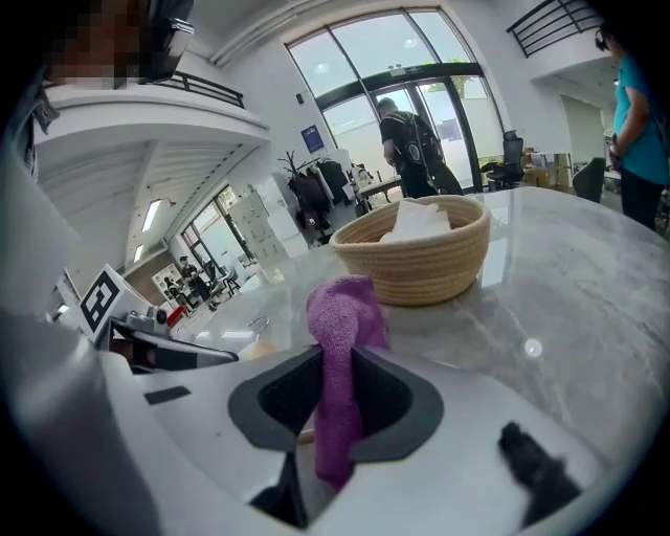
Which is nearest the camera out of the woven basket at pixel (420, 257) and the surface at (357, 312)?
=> the surface at (357, 312)
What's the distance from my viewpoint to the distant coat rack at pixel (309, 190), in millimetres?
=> 2129 mm
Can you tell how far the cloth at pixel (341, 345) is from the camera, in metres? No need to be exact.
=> 0.10 m
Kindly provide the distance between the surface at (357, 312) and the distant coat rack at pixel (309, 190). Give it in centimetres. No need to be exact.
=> 237 cm
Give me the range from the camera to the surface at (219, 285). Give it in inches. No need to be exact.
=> 141 in
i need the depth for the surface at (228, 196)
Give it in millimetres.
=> 3334 mm
